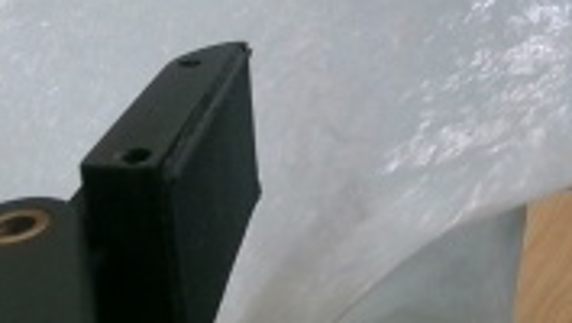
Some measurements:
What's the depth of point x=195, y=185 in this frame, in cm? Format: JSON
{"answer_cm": 8.6}
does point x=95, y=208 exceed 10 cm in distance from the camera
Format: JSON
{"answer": false}
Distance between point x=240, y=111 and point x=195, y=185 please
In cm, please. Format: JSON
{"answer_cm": 2.1}
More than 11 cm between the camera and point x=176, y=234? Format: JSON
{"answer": false}
